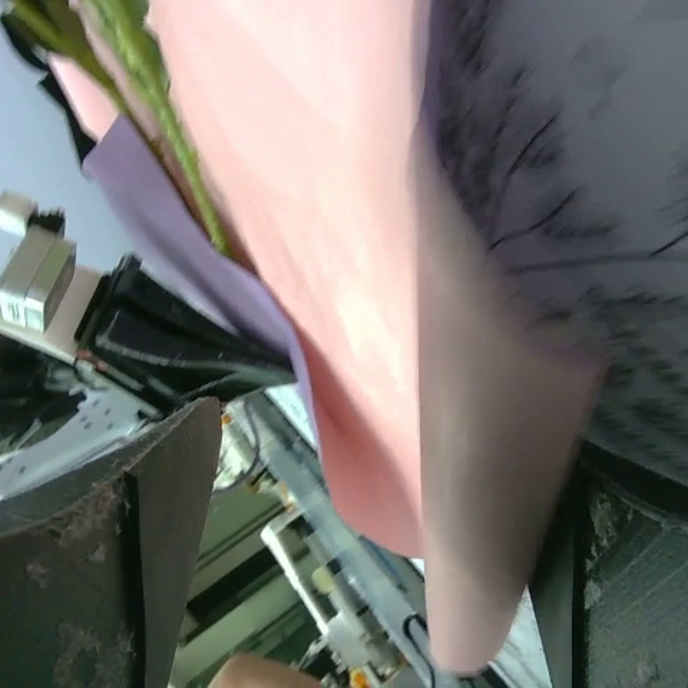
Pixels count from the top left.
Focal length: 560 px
Would the gripper have to move left or right to meet the thin lilac-purple paper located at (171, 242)?
left

How far must the jaws travel forward to reach the level of the thin lilac-purple paper?
7.4 inches

